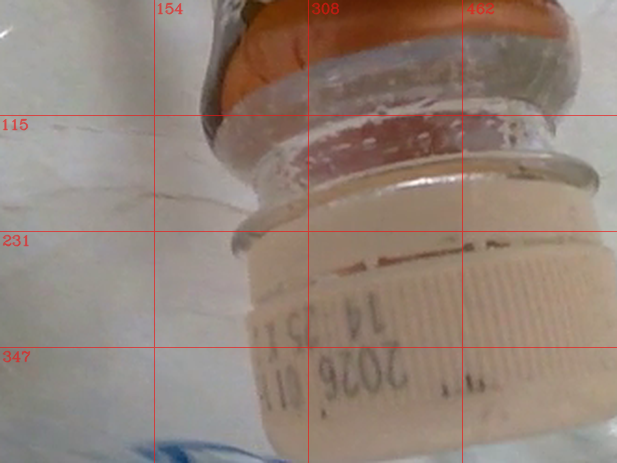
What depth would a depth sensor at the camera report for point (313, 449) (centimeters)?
Its depth is about 6.3 centimetres.

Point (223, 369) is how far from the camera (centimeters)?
15.6 centimetres from the camera.

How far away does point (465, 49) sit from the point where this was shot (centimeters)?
I'd estimate 6.0 centimetres.

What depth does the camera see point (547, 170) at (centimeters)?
Roughly 6.2 centimetres.

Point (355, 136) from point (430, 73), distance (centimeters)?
My estimate is 0.8 centimetres.

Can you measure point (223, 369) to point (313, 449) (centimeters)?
Straight line: 9.6 centimetres.

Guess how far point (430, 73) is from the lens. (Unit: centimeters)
The camera is 6.1 centimetres from point (430, 73).

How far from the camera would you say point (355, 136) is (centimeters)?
6.3 centimetres, roughly.

